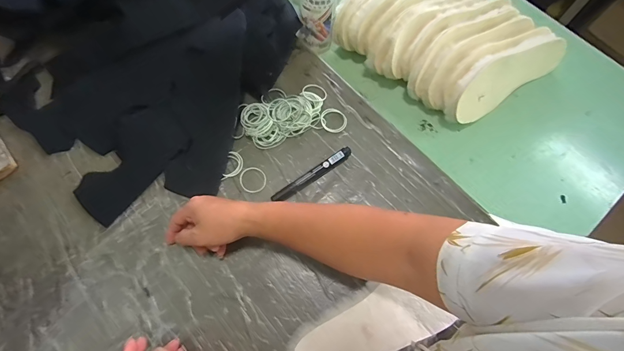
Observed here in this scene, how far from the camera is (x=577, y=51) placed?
0.620 metres

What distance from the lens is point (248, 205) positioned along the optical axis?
1.353ft

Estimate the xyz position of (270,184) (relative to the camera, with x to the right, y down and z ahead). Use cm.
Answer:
(-6.5, 1.4, 50.3)

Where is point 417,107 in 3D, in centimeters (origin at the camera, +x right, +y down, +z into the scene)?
(19.7, -12.6, 59.9)

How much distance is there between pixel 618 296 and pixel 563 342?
4.2 centimetres

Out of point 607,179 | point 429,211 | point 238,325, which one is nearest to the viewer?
point 238,325

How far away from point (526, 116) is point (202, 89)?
1.887 ft

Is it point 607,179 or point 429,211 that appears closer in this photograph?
point 429,211

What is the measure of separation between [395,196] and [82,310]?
1.527ft

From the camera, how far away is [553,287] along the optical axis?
22.1 cm

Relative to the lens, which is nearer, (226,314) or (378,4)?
(226,314)

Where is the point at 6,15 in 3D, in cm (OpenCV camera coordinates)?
(-50.0, -26.1, 52.5)

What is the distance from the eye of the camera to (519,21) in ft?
2.010

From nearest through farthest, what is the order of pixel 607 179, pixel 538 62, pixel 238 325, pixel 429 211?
pixel 238 325 < pixel 429 211 < pixel 607 179 < pixel 538 62

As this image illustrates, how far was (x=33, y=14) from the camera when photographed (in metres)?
0.532

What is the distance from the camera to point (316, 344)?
0.403 meters

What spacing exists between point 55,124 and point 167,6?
274 mm

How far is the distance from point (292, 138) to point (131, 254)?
0.294 metres

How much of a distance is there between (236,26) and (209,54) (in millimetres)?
62

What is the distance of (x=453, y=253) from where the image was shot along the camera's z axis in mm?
297

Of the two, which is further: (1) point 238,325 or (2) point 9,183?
(2) point 9,183

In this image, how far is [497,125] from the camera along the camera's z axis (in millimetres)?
584

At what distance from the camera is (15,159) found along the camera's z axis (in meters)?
0.507
